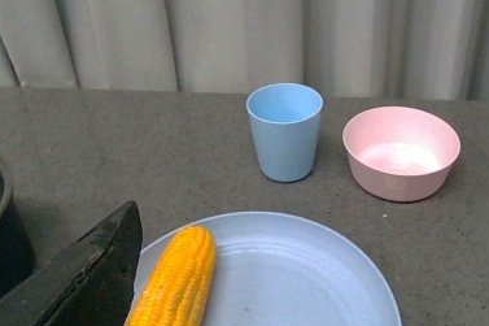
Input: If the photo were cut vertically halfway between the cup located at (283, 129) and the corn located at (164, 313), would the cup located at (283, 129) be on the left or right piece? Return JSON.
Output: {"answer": "right"}
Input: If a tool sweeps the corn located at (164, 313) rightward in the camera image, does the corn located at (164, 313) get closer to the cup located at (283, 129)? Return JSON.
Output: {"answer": "yes"}
